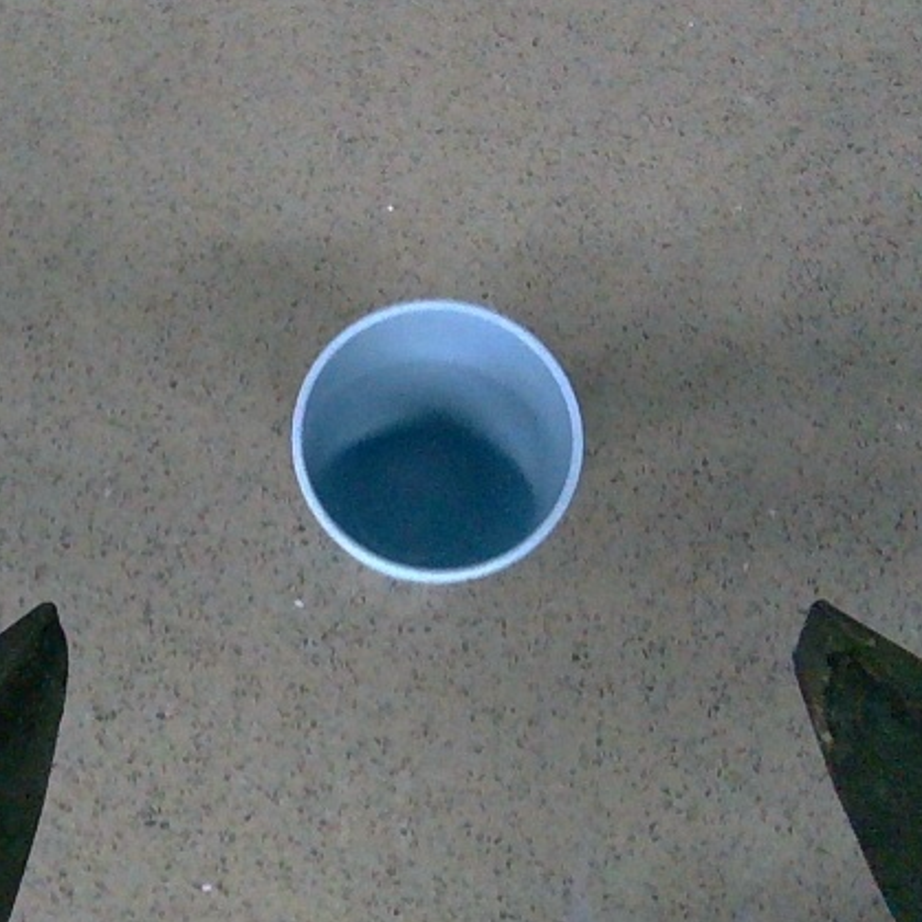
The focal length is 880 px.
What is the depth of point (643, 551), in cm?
32.7
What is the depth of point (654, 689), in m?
0.312
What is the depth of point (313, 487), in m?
0.239
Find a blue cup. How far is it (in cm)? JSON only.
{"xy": [436, 421], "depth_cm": 32.1}
